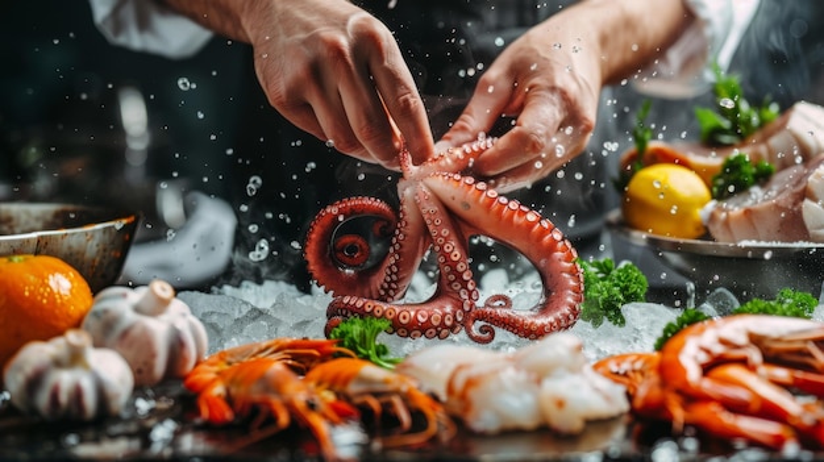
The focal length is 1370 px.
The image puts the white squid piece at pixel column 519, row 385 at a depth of 78.6 cm.
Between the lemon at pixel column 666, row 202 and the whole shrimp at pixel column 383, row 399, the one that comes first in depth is the whole shrimp.
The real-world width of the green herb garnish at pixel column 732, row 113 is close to 7.7 cm.
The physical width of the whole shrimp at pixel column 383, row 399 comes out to 4.1 cm.
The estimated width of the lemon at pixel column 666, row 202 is 6.4 cm.
